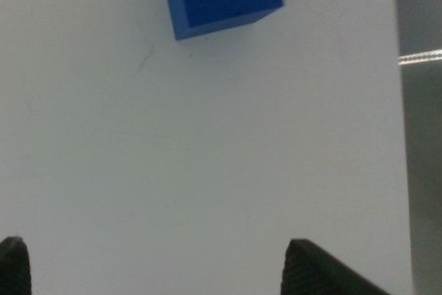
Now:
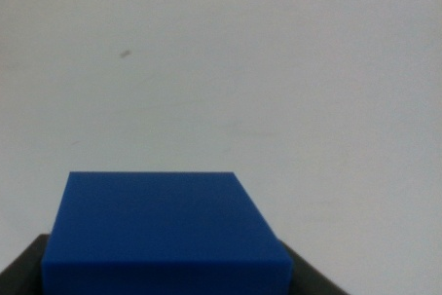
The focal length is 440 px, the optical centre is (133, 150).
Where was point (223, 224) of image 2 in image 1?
on the gripper
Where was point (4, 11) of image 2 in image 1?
out of view
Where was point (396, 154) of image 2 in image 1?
[82, 103]
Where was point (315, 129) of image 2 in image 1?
[1, 87]
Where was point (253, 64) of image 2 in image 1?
out of view
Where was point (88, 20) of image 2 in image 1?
out of view
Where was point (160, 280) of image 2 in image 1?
moved
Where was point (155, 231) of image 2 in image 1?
on the gripper
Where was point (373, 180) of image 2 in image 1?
[66, 131]
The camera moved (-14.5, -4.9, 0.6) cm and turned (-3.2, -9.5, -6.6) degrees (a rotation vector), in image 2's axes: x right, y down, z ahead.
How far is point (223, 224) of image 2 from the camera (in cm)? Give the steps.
Match in image 1: it moves with the camera, so can't triangulate
Depth ≈ 11.3 cm
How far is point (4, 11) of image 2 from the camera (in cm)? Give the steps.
Match in image 1: out of view, so can't triangulate
Depth ≈ 28.3 cm
